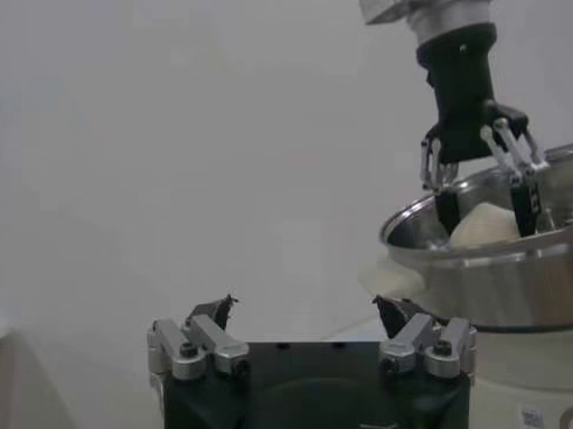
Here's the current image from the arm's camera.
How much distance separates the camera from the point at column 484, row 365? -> Looks like 0.332 metres.
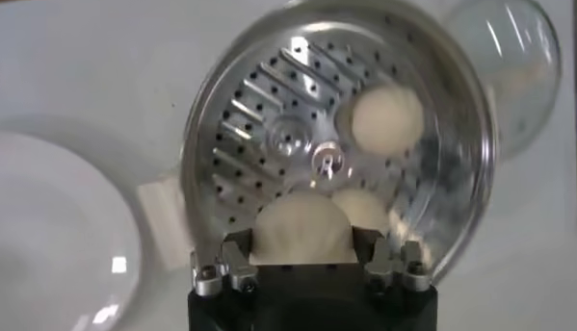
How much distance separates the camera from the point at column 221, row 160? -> Looks like 0.320 metres.
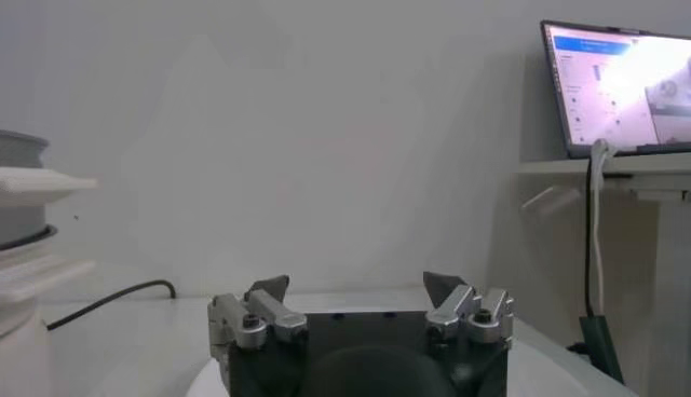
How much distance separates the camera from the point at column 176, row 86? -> Looks like 0.548 metres.
